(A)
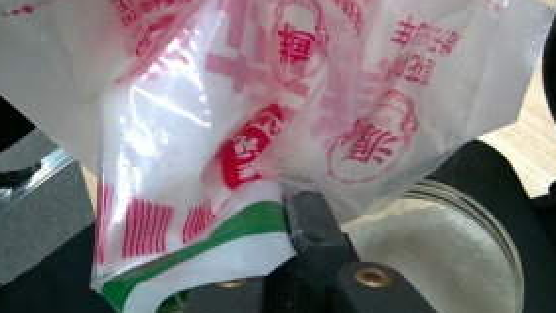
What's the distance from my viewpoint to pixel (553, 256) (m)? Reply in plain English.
In camera coordinates, pixel (553, 256) has a depth of 0.102 m.

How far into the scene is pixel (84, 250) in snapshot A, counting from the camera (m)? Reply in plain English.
Pixel (84, 250) in snapshot A lies at roughly 0.364 m from the camera.

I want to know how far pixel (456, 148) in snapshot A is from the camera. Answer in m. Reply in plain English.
The distance between the lens and pixel (456, 148) in snapshot A is 0.124 m.

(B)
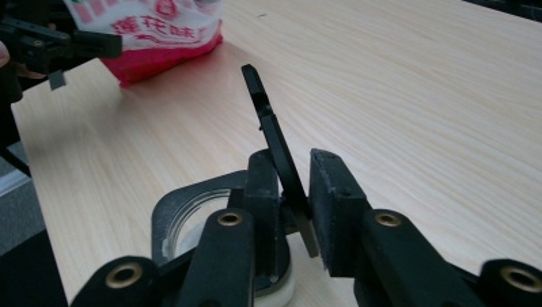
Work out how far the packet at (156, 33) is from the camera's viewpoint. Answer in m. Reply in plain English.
The distance from the camera to the packet at (156, 33) comes out to 0.301 m.

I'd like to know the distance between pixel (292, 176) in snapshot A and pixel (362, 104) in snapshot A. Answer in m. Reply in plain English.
The straight-line distance between pixel (292, 176) in snapshot A and pixel (362, 104) in snapshot A is 0.028 m.

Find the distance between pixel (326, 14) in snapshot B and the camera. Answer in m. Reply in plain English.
Pixel (326, 14) in snapshot B appears at a camera distance of 0.455 m.

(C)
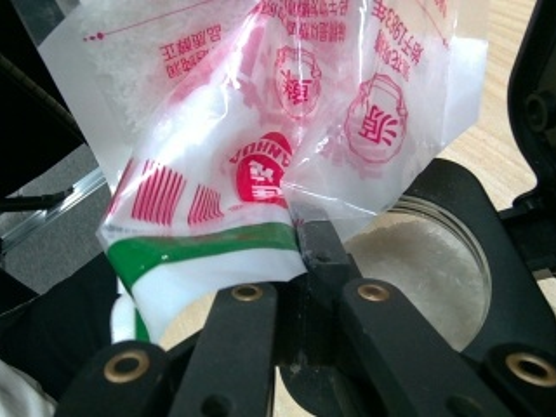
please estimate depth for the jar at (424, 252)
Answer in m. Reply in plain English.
The jar at (424, 252) sits 0.122 m from the camera.

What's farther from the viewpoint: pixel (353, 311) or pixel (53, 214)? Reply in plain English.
Comparing pixel (53, 214) and pixel (353, 311), the more distant object is pixel (53, 214).

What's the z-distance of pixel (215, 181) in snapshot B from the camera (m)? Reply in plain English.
In camera coordinates, pixel (215, 181) in snapshot B has a depth of 0.185 m.

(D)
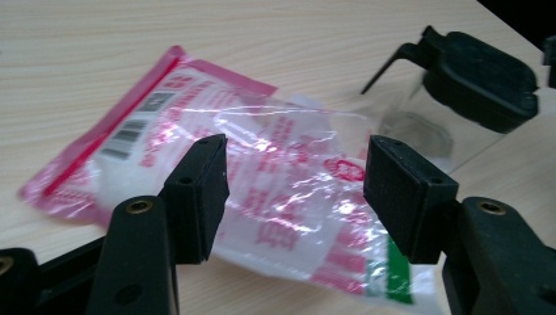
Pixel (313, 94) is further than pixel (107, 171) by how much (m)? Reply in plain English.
The depth of pixel (313, 94) exceeds that of pixel (107, 171) by 0.112 m.

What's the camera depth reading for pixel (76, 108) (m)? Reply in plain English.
Measured from the camera, pixel (76, 108) is 0.212 m away.

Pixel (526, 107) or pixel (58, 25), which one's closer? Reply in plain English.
Weighing pixel (58, 25) against pixel (526, 107) for camera distance, the nearer is pixel (526, 107).

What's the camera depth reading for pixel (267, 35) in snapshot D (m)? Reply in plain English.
The range from the camera to pixel (267, 35) in snapshot D is 0.315 m.

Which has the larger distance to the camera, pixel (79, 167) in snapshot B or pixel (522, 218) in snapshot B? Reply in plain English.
Depth comparison of pixel (79, 167) in snapshot B and pixel (522, 218) in snapshot B: the farther is pixel (79, 167) in snapshot B.

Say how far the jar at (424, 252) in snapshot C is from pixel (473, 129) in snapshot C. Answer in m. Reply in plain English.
The jar at (424, 252) in snapshot C and pixel (473, 129) in snapshot C sit about 0.132 m from each other.

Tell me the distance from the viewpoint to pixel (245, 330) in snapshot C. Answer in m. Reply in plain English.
The z-distance from the camera to pixel (245, 330) in snapshot C is 0.062 m.

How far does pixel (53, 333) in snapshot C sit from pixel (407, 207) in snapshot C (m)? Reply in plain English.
Straight-line distance, pixel (407, 207) in snapshot C to pixel (53, 333) in snapshot C: 0.366 m.

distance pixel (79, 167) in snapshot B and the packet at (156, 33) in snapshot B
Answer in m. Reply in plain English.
The real-world distance between pixel (79, 167) in snapshot B and the packet at (156, 33) in snapshot B is approximately 0.167 m.

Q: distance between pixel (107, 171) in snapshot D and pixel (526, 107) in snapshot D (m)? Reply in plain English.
The straight-line distance between pixel (107, 171) in snapshot D and pixel (526, 107) in snapshot D is 0.268 m.

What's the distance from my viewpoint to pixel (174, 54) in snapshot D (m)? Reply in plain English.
The distance from the camera to pixel (174, 54) in snapshot D is 0.242 m.

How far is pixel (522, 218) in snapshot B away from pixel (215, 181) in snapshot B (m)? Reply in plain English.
The straight-line distance between pixel (522, 218) in snapshot B and pixel (215, 181) in snapshot B is 0.237 m.

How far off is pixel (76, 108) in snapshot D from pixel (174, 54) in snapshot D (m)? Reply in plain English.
The vector from pixel (174, 54) in snapshot D to pixel (76, 108) in snapshot D has a length of 0.087 m.

